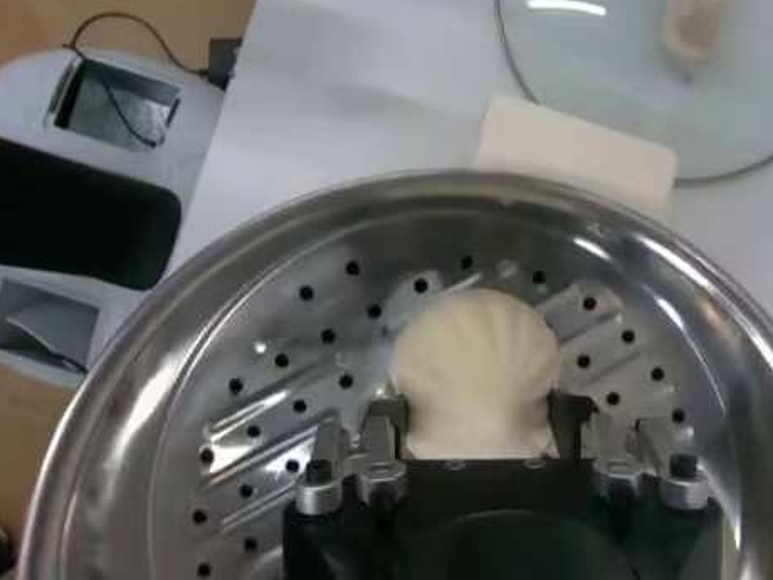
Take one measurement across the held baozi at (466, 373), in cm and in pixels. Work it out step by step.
Real span ≈ 7.0 cm
Edges: (390, 373), (560, 373)
Apparent span = 560 - 390 = 170 px
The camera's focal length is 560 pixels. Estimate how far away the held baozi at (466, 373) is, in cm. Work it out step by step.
Depth = focal length × real span / apparent span = 560 × 7.0 / 170 = 23.1 cm
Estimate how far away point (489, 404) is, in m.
0.214
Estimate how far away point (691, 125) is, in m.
0.410
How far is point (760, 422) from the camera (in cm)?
22.5
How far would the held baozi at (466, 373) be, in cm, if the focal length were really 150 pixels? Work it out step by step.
Depth = focal length × real span / apparent span = 150 × 7.0 / 170 = 6.2 cm
